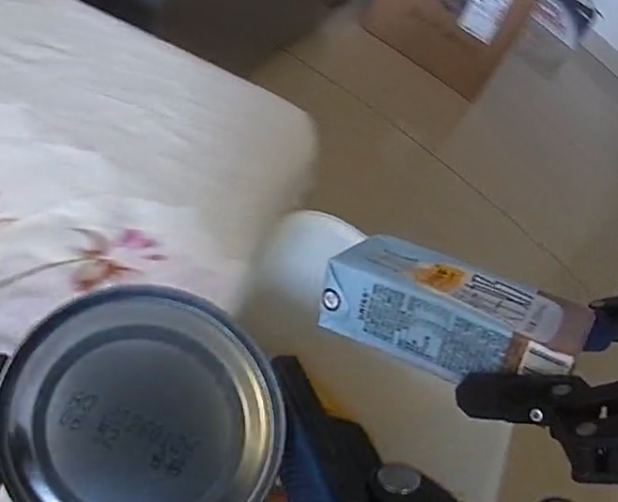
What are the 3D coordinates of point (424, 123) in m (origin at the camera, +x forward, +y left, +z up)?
(1.136, -0.240, 0.249)

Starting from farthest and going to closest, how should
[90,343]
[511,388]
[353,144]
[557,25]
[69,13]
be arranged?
1. [557,25]
2. [353,144]
3. [69,13]
4. [511,388]
5. [90,343]

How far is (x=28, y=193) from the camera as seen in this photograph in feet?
0.87

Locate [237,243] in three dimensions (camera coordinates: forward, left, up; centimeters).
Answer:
(30.5, 3.8, 0.4)

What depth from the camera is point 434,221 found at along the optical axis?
0.94m

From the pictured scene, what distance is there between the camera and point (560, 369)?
204 millimetres

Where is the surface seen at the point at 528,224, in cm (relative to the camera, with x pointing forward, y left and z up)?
(109.6, -44.4, 4.6)

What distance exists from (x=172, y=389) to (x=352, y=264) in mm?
164

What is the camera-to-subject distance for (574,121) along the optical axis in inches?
64.40

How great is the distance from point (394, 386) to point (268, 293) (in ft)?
0.47

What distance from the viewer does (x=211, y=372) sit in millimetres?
100

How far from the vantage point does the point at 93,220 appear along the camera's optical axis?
27.3cm

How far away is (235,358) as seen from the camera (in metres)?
0.10

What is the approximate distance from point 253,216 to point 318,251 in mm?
121

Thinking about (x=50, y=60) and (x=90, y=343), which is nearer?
(x=90, y=343)

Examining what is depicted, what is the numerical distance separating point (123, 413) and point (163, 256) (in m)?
0.19

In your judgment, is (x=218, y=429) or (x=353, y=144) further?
(x=353, y=144)

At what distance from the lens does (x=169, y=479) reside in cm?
9.3

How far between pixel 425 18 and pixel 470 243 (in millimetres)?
569

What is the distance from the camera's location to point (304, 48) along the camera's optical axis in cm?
109.9

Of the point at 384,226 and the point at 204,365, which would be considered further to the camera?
the point at 384,226

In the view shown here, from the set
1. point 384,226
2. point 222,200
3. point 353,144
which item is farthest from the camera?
point 353,144

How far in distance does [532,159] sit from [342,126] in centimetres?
56.6
